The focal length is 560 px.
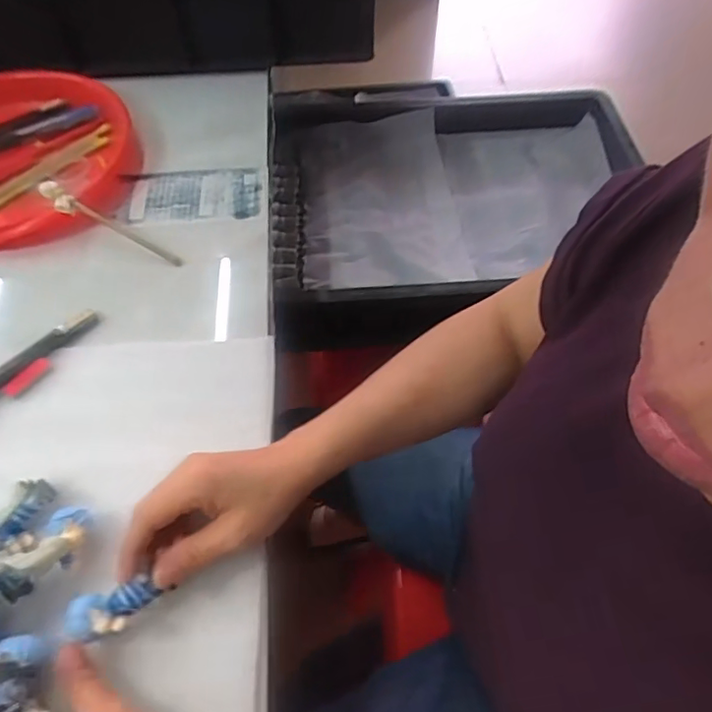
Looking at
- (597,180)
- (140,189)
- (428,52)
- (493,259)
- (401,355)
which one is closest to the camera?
(401,355)

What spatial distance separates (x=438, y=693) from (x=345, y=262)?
0.550m

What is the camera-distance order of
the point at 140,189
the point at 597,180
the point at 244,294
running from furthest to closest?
1. the point at 597,180
2. the point at 140,189
3. the point at 244,294

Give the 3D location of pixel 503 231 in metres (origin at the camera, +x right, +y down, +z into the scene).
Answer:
(0.224, -0.189, 0.857)

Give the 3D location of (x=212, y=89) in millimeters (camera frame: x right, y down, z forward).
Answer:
(-185, -346, 730)

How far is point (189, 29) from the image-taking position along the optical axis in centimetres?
71.8

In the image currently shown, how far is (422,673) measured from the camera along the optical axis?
528 mm

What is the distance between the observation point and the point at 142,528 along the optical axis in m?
0.336

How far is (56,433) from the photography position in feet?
1.437

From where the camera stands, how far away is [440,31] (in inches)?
80.33

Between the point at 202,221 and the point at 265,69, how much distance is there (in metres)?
0.283

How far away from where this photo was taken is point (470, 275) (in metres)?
0.801

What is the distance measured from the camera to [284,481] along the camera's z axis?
0.362 meters

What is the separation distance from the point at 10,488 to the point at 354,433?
259 millimetres

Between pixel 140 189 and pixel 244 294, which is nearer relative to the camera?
pixel 244 294

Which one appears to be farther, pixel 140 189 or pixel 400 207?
pixel 400 207

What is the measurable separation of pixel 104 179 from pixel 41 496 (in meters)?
0.342

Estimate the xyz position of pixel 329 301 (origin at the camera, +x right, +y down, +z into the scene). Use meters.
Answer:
(-0.032, -0.068, 0.698)

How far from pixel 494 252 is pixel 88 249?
0.543 meters

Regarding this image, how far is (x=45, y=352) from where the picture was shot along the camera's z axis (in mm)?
465

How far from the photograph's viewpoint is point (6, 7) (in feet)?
2.140

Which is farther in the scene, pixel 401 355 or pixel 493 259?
pixel 493 259

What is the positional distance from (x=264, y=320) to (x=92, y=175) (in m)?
0.245
